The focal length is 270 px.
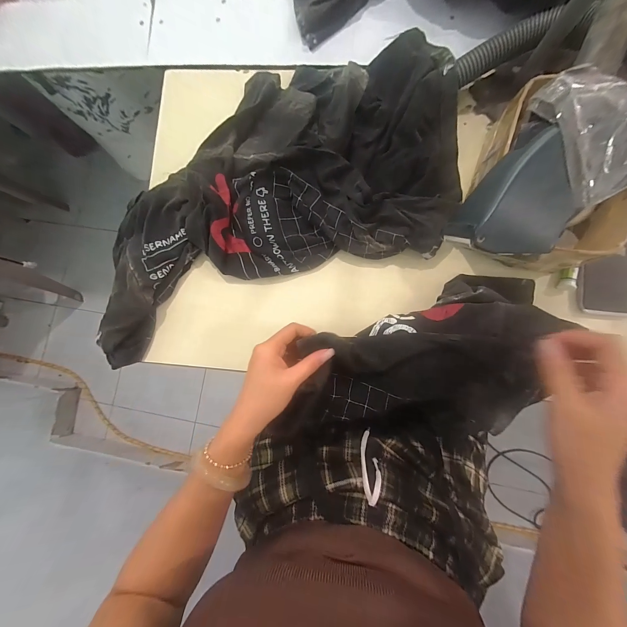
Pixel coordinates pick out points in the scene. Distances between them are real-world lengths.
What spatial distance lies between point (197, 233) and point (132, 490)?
46.79 inches

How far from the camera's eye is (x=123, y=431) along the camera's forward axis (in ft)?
3.919

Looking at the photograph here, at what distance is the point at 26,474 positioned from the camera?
0.854 metres

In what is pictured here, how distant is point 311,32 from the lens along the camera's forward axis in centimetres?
45.9

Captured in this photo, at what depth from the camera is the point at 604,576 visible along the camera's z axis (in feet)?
0.719

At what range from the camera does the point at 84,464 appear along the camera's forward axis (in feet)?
3.219

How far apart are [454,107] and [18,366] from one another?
1.880 m

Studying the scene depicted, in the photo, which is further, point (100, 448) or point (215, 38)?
point (100, 448)

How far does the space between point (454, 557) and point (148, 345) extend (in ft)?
1.690

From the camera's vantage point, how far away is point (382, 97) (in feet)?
1.454

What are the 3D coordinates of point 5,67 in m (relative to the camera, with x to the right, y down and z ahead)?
(-0.625, -0.498, 0.544)

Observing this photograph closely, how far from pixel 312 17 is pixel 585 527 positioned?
751 mm

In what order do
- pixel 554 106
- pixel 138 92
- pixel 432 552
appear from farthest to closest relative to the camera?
pixel 138 92 → pixel 432 552 → pixel 554 106

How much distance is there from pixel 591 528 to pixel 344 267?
378 mm

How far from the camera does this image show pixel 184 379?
1.300 m

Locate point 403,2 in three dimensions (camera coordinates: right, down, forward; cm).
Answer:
(15.5, -53.5, 46.2)

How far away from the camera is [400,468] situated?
1.244 ft

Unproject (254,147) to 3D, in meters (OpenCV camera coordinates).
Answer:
(-0.094, -0.266, 0.429)

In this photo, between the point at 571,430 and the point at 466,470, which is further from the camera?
the point at 466,470

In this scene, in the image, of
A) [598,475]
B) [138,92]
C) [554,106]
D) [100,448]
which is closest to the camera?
[554,106]

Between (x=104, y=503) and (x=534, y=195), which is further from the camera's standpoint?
(x=104, y=503)

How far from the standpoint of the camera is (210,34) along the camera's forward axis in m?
0.487
